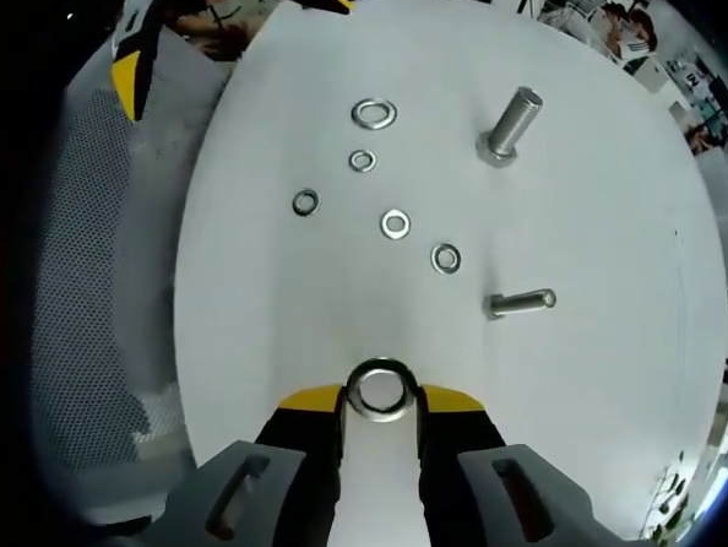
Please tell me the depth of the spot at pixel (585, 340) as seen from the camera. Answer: 14.1 cm.
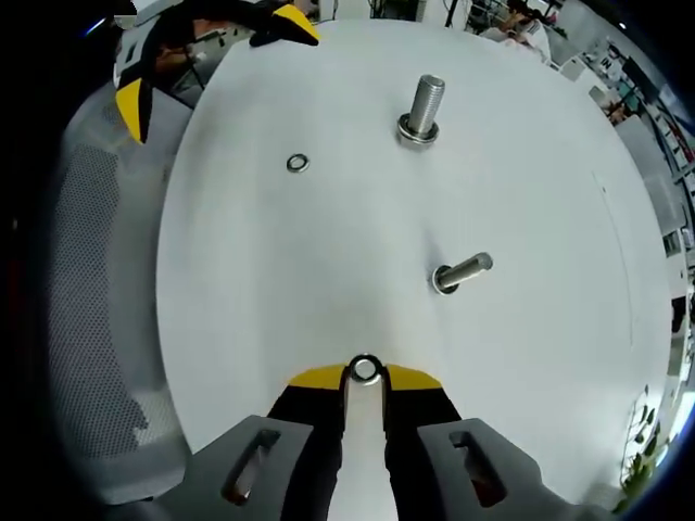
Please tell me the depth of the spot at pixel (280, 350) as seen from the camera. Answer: 13.8 cm.
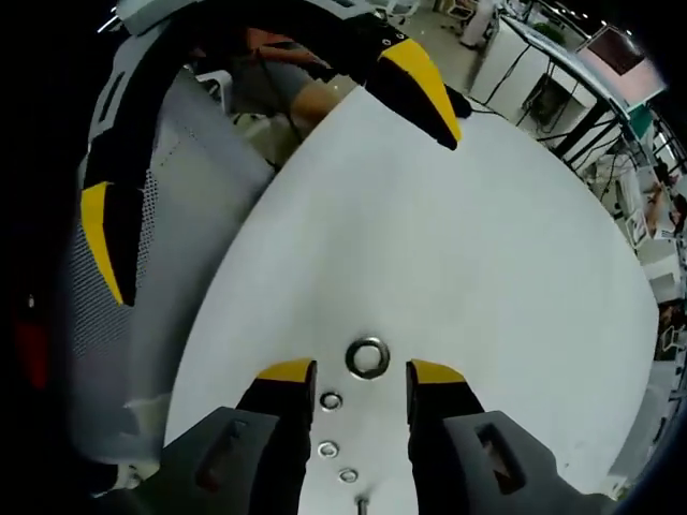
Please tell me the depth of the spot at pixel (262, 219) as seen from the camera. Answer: 19.9 cm.
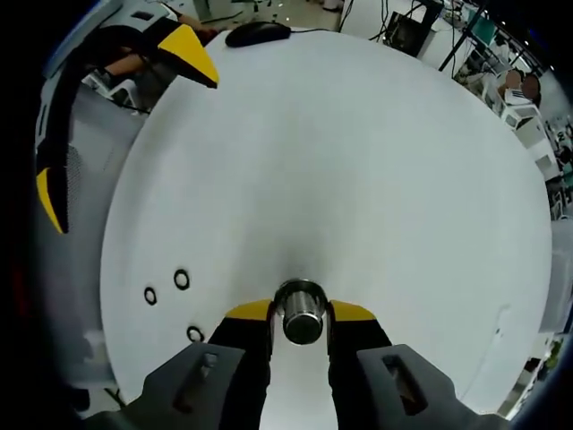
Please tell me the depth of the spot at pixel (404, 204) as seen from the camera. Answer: 15.3 cm.
